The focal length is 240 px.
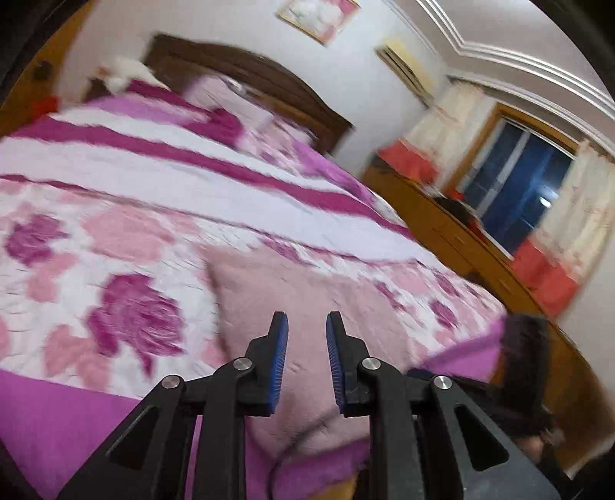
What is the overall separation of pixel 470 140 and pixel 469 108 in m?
0.43

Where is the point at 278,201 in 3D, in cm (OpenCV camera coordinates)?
(-6.6, -13.5, 54.6)

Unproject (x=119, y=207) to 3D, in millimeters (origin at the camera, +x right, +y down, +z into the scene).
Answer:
(-243, -66, 231)

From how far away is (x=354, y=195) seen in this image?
96.8 cm

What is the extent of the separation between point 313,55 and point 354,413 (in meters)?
2.31

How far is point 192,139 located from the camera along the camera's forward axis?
2.036 ft

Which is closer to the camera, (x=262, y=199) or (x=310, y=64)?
(x=262, y=199)

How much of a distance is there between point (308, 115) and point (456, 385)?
2219 millimetres

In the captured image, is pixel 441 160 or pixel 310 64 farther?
pixel 441 160

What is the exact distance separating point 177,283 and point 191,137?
2.153 feet

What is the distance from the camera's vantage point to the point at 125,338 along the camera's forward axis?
0.13 metres

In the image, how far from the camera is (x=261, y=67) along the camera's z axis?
1.42 meters

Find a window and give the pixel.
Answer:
(522, 185)

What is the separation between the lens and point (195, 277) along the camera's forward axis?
22.6 centimetres

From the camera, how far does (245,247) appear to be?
1.072 feet

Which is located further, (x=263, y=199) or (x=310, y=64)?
(x=310, y=64)

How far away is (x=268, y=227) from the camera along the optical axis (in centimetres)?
41.7

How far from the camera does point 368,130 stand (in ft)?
7.23
